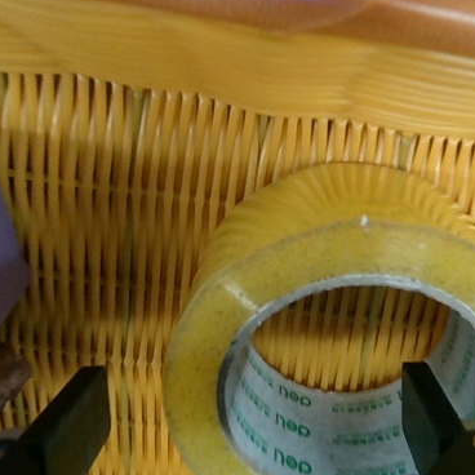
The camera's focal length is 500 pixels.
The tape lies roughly 2.6 in from the fingertips.
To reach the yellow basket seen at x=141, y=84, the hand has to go left.
